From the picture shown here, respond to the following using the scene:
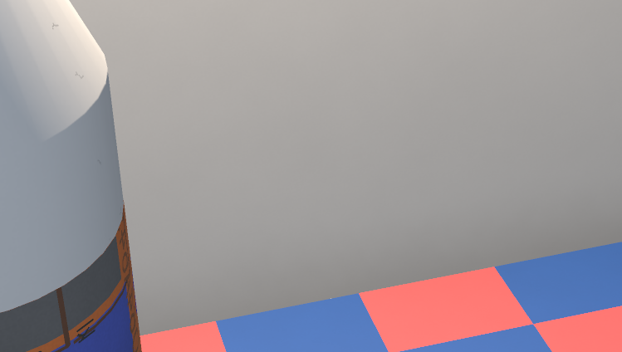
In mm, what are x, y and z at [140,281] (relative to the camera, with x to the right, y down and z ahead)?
(-65, 40, 461)

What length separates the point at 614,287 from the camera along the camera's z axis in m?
0.496

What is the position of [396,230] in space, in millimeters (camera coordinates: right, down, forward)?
(34, 22, 483)

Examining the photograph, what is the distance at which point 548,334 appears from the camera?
473 mm

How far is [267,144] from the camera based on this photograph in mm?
445

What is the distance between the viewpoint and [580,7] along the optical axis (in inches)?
17.77

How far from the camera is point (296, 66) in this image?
0.431 metres

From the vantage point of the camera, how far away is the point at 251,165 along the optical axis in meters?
0.447

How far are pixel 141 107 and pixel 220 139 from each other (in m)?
0.032

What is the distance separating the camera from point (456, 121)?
1.520 feet

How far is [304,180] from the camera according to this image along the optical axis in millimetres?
458

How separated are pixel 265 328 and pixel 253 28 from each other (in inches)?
4.95

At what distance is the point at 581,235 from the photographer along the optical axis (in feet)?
1.685

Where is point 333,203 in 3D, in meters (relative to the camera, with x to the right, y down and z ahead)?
(0.009, 0.011, 0.467)

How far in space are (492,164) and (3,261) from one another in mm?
268

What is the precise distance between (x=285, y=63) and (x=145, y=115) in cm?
5.2

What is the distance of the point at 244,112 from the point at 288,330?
94 mm
